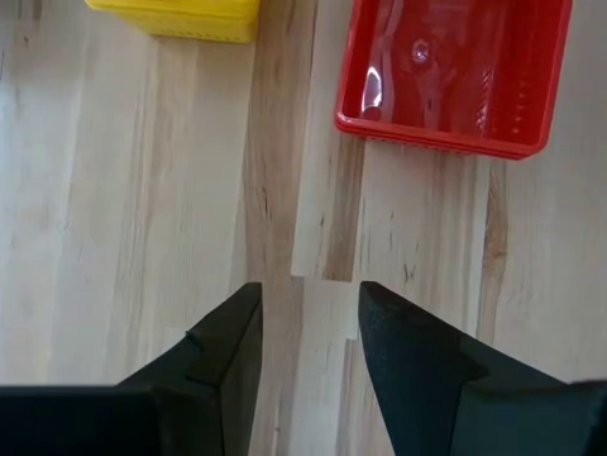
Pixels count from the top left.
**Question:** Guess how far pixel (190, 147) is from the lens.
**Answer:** Roughly 309 millimetres.

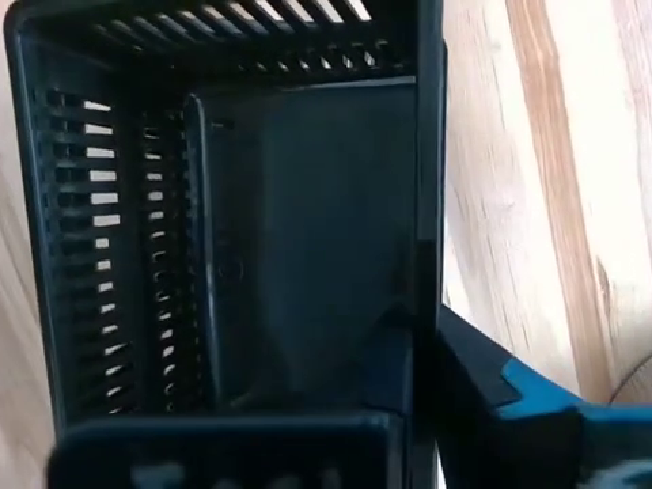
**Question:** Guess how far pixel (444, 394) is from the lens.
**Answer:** Roughly 79 millimetres.

